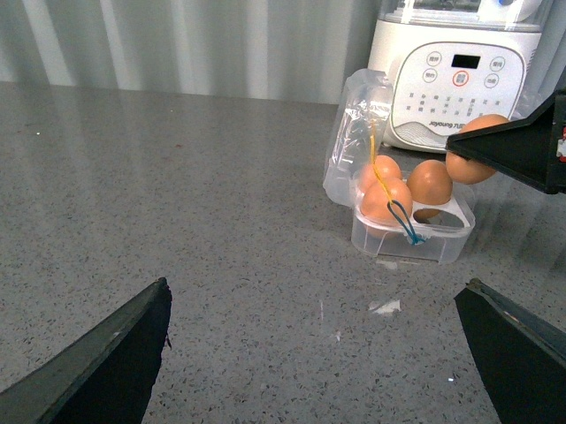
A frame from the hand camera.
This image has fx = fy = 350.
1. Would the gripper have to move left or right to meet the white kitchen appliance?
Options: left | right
right
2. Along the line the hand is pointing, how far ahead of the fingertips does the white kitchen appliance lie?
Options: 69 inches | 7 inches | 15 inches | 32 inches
15 inches
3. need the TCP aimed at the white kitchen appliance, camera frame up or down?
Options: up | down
up
